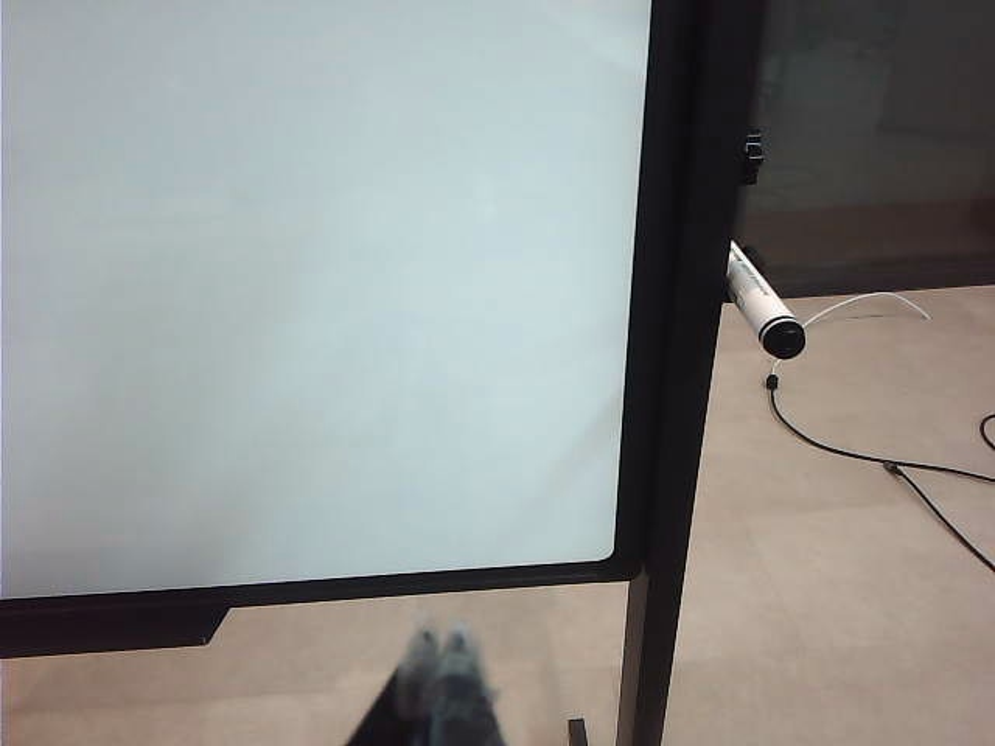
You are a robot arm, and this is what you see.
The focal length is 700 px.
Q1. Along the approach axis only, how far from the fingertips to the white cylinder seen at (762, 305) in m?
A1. I'd say 0.186 meters.

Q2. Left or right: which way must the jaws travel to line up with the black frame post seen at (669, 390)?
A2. Right, I think.

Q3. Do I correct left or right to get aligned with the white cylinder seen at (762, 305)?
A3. Easy: right.

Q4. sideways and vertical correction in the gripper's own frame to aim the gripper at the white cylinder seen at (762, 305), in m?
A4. The sideways and vertical offset from the gripper's axis to the white cylinder seen at (762, 305) is 0.104 meters to the right and 0.040 meters down.

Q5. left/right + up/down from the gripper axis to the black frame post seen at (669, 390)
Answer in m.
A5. Move 0.079 meters to the right and 0.095 meters down.

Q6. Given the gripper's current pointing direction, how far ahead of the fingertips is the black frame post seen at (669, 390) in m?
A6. 0.210 meters.

